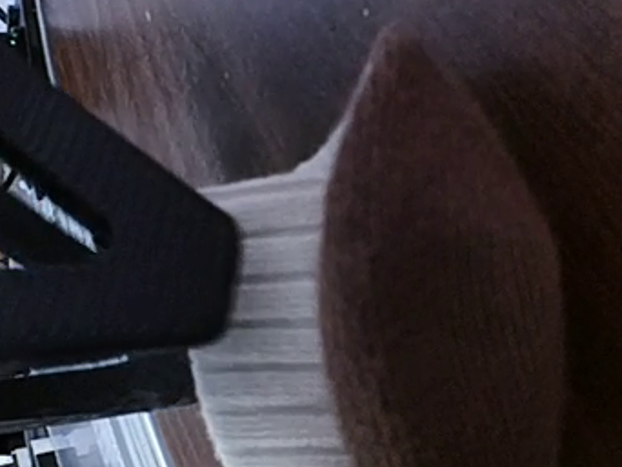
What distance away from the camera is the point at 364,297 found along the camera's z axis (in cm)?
6.7

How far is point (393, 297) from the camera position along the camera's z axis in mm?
67

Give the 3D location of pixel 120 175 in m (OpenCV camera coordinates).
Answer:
(-0.023, -0.007, 0.073)

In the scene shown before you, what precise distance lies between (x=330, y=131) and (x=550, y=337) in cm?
5.1

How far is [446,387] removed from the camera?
0.07 metres

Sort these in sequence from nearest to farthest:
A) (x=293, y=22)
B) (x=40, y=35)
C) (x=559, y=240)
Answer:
(x=559, y=240)
(x=293, y=22)
(x=40, y=35)

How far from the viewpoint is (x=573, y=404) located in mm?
67

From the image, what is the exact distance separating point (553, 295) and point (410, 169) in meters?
0.02

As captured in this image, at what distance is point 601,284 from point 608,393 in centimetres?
1.3

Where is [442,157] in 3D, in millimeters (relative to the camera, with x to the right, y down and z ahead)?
(15, -9, 70)

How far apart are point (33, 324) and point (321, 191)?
0.04 m

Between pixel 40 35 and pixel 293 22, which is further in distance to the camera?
pixel 40 35

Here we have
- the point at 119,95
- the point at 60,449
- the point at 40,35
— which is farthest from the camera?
the point at 60,449

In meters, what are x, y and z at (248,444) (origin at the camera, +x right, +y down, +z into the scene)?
(-0.008, 0.028, 0.079)

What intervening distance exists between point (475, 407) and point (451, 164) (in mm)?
29

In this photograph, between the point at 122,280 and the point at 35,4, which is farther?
the point at 35,4

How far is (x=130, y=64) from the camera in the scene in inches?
7.71

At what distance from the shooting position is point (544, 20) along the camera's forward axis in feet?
0.21

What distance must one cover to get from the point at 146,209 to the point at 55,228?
0.158 ft

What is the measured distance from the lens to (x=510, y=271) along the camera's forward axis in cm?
6.9

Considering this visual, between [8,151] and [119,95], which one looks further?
[119,95]

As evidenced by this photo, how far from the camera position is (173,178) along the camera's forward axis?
76mm

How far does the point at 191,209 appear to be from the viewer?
7.6 cm
